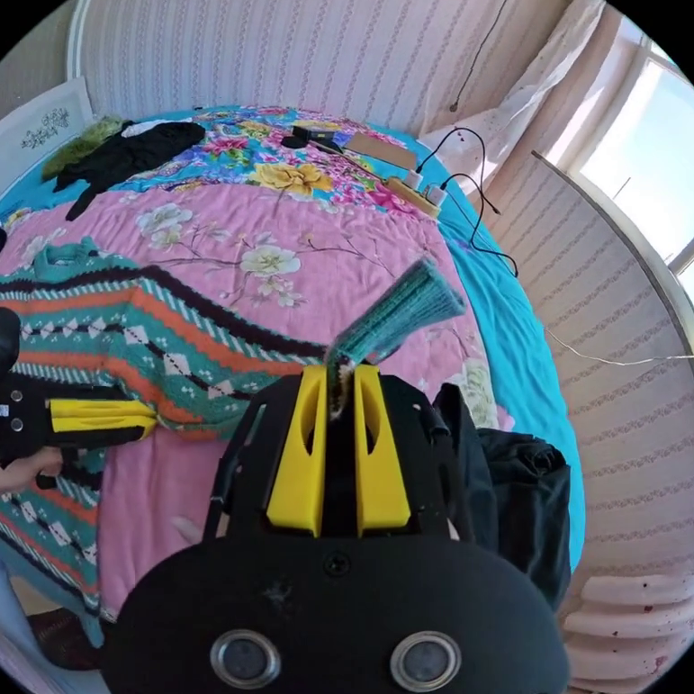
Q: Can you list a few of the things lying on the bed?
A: Patterned sweater, dark clothes, floral bedding, cables
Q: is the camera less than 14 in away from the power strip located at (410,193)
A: No.
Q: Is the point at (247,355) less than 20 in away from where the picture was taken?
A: Yes.
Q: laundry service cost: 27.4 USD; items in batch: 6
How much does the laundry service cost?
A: The laundry service costs 27.4 USD.
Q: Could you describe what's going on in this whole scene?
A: A gripper with yellow fingers is holding part of a knitted sweater over a bed with pink and blue floral bedding. Another yellow-fingered gripper is at the left, and dark clothes and some cables lie around the bed. Sunlight comes in through a window on the right, and the walls have striped, patterned wallpaper.
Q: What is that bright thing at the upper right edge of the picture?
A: It is a window with daylight coming through.
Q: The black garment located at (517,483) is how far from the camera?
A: 7.5 in.
